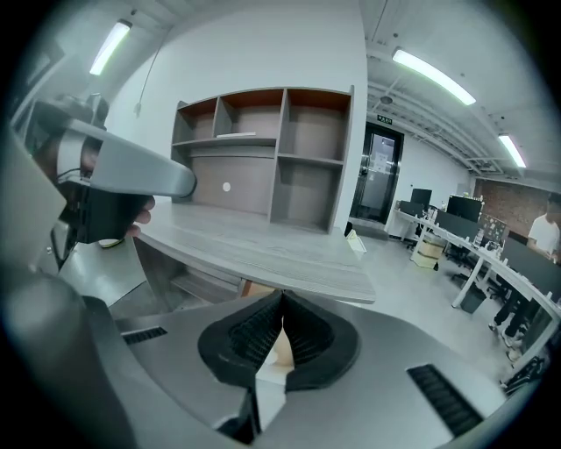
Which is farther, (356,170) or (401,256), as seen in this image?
(401,256)

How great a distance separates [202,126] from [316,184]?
28.75 inches

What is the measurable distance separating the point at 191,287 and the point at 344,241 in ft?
2.76

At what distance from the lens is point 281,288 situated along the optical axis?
22.8 cm

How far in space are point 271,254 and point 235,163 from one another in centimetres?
54.2

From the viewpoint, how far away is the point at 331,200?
0.56 metres

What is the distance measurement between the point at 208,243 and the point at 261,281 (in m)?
0.20

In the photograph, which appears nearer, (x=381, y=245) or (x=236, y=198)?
(x=236, y=198)

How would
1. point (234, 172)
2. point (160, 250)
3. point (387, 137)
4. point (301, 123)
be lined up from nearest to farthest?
point (160, 250) < point (301, 123) < point (234, 172) < point (387, 137)

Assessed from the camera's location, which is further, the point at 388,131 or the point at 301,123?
the point at 388,131

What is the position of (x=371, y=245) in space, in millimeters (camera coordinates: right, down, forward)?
(1832, 435, 2454)

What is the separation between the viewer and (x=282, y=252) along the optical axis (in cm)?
34.8

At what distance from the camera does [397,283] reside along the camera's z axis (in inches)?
54.03

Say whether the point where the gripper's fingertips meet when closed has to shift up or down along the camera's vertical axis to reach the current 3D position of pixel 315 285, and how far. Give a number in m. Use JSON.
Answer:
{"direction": "down", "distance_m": 0.065}

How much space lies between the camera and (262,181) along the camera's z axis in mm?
634

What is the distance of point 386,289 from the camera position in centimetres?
128.0

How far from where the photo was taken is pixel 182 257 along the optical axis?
0.903 feet

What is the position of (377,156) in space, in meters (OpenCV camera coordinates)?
(2.278, -1.668, 2.603)

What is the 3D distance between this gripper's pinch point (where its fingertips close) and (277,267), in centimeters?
17.9

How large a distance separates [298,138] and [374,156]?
3.24 meters

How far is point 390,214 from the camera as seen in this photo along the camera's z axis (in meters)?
2.85

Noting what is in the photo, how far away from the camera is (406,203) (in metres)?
2.31

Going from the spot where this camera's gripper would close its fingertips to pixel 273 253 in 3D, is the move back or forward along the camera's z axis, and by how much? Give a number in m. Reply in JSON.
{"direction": "forward", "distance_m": 0.230}

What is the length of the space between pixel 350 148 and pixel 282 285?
23.79 inches

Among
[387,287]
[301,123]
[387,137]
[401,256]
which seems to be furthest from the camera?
[387,137]

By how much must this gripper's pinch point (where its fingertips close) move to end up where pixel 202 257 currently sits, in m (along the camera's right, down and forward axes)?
(-0.176, 0.020, 0.163)

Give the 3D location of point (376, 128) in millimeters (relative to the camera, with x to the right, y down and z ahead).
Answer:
(2242, -2334, 2370)
